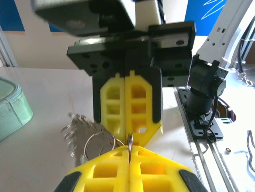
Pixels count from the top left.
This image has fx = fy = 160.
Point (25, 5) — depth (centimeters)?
60.3 cm

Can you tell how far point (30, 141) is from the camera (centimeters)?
35.2 cm

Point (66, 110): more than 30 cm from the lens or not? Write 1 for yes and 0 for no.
1

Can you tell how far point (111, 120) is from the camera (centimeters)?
11.4 cm

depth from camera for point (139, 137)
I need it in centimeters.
10.8 cm

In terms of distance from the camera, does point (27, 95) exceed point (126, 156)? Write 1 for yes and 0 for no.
1

